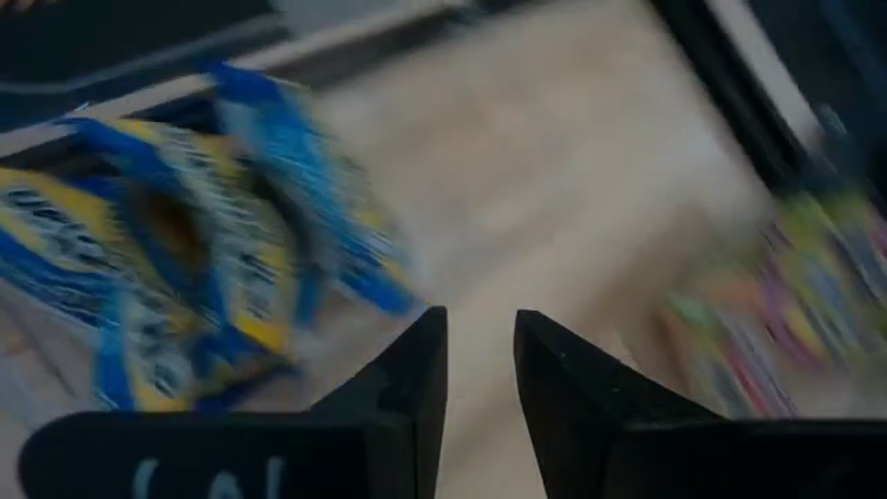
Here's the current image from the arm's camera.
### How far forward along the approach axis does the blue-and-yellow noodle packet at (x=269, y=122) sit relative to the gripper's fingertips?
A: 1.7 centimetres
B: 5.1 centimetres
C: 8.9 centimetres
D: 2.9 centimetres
C

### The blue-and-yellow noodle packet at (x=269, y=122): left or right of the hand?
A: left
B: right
A

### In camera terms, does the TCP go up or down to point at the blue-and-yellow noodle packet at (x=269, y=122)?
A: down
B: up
B

